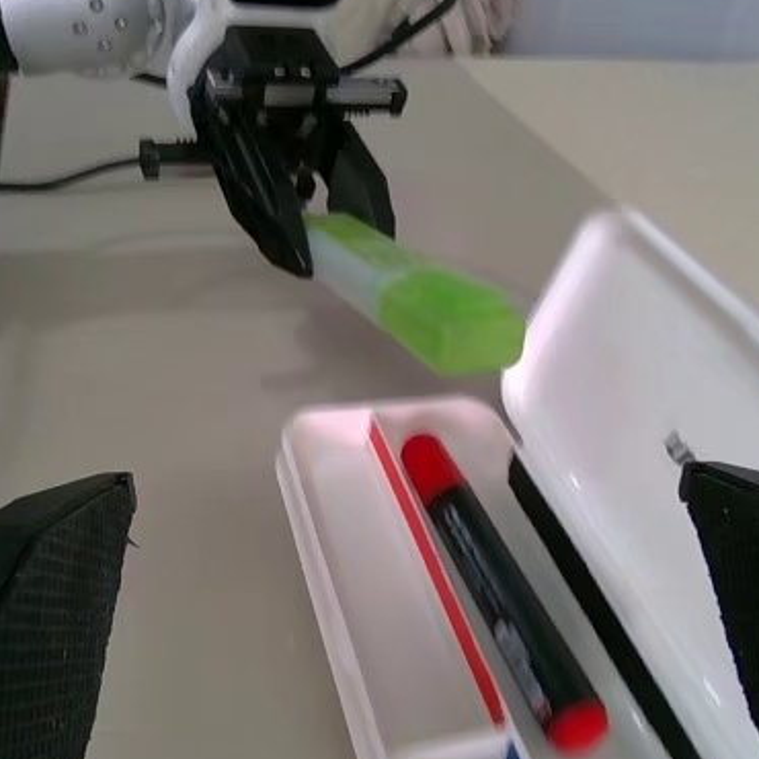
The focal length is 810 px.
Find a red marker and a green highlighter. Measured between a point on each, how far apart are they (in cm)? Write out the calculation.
Red marker: at (556, 690), depth: about 22.1 cm
Green highlighter: at (452, 321), depth: about 22.7 cm
Gap in the image plane: about 10.6 cm
Depth gap = 22.7 - 22.1 = 0.6 cm
Straight-line distance = sqrt(gap in the image plane^2 + depth gap^2) = sqrt(10.6^2 + 0.6^2) = 10.6 cm
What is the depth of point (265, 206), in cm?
29.0
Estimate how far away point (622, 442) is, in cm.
26.6
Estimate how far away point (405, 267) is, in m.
0.258
